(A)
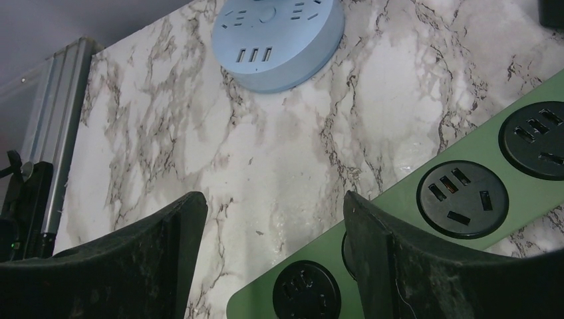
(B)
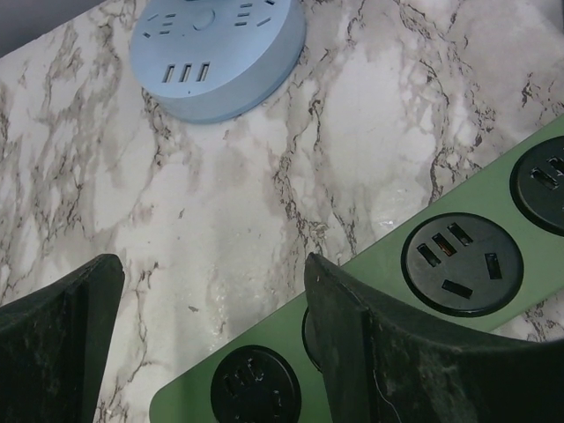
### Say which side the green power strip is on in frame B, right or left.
right

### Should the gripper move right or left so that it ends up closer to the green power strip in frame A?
right

